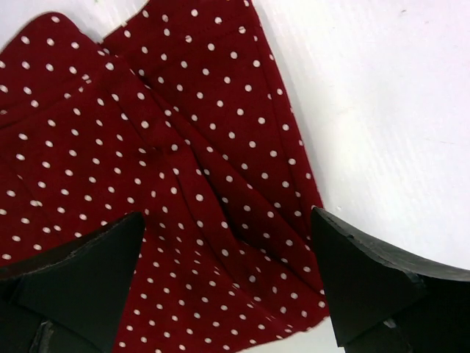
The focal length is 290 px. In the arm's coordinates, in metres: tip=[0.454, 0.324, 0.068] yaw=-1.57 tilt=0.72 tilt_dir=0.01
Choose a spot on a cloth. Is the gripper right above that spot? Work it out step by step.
Cloth: at (164, 120)
Going straight down, the gripper lands at: (227, 211)
Error right in the picture ~ -0.032 m
Error up in the picture ~ 0.049 m
Picture right, in the arm's axes = (cos(yaw), sin(yaw)) = (cos(-1.57), sin(-1.57)) = (0.001, -1.000)
Picture up, in the arm's axes = (-sin(yaw), cos(yaw)) = (1.000, 0.001)
Move = error right * picture right + error up * picture up = -0.032 * (0.001, -1.000) + 0.049 * (1.000, 0.001) = (0.049, 0.032) m
Goal = tip + move = (0.454, 0.324) + (0.049, 0.032) = (0.503, 0.356) m
Distance to move = sqrt(0.049**2 + 0.032**2) = 0.059 m
Lined up (within 0.02 m)? 0.059 >= 0.02, so no
